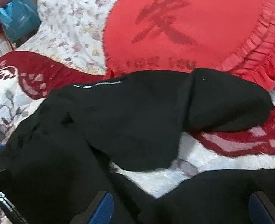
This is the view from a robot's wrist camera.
How much distance separates the camera from point x=140, y=196? Use centimetres. Just the number.
Answer: 19.0
What is the true 3D distance from the pants near x=128, y=122 to point x=242, y=55? Use centimetres. Just the number.
Answer: 20.0
Tell me how far into the scene point x=89, y=68 sits, measured from the camera. Use centimetres. Just the number.
Answer: 55.6
If I'm looking through this camera, how far away is the pants near x=128, y=122? Use centimetres. Just the number.
Answer: 25.9
Could you work out the distance between point x=19, y=95 and point x=140, y=196? Use centimetres. Just the number.
Answer: 46.6
